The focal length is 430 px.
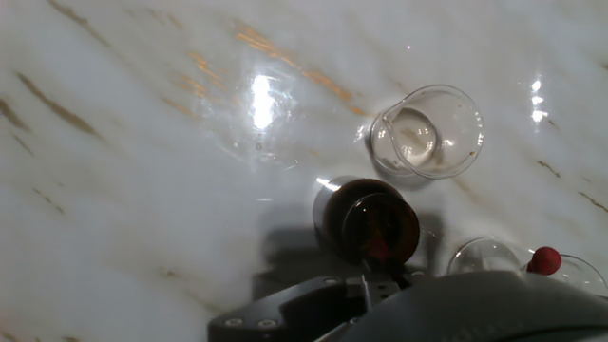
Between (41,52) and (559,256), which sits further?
(41,52)

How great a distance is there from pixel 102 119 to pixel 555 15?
361 mm

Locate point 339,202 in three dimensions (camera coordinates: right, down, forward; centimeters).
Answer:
(1.7, 1.7, 24.0)

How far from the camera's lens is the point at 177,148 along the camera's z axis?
32.1cm

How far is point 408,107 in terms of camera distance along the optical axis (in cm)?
33.6

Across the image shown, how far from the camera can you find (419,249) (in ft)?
1.120

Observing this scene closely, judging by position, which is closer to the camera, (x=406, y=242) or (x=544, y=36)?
(x=406, y=242)

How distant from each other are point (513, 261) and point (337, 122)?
0.595 feet

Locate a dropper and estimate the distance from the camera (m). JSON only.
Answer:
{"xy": [544, 260], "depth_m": 0.222}

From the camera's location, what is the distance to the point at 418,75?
1.108 feet

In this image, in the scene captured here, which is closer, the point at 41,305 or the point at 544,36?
the point at 41,305

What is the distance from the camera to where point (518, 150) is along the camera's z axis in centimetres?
34.7

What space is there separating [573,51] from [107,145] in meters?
0.371

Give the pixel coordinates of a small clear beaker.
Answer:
(427, 133)

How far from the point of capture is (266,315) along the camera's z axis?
0.369 ft

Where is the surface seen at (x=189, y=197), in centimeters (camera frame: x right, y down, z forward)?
(-9.0, 1.8, 32.3)

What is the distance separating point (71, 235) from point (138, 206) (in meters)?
0.051

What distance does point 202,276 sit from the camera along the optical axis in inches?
12.79

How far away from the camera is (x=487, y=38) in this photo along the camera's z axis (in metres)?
0.342
